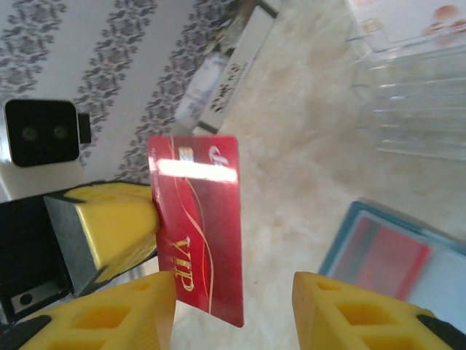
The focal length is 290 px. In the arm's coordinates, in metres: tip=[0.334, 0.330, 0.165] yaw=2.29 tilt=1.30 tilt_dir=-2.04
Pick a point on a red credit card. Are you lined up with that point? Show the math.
Red credit card: at (194, 179)
Spot straight below the gripper: (441, 333)
Offset right in the image: about -0.016 m
Offset up in the image: about 0.050 m
Image right, in the arm's axes = (cos(yaw), sin(yaw)) = (cos(2.29), sin(2.29)) = (-0.659, 0.752)
Image up, in the arm's axes = (-sin(yaw), cos(yaw)) = (-0.752, -0.659)
Move = offset right * image right + offset up * image up = -0.016 * (-0.659, 0.752) + 0.050 * (-0.752, -0.659) = (-0.027, -0.045) m
Goal = tip + move = (0.334, 0.330) + (-0.027, -0.045) = (0.307, 0.285) m
Distance to move = sqrt((-0.027)^2 + (-0.045)^2) = 0.052 m
Lined up (within 0.02 m)? 0.052 >= 0.02, so no
